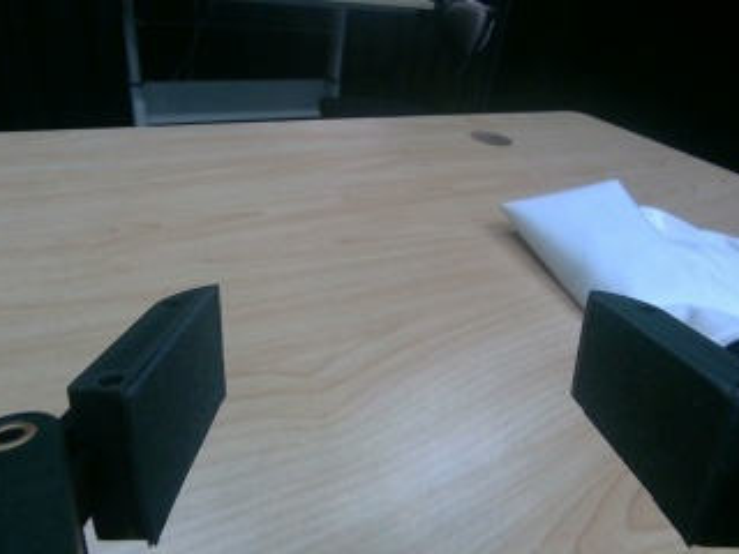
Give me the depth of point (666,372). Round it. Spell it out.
eight centimetres
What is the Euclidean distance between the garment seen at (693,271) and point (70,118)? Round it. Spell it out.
two hundred nine centimetres
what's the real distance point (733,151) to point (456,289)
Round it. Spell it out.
eighty-one centimetres
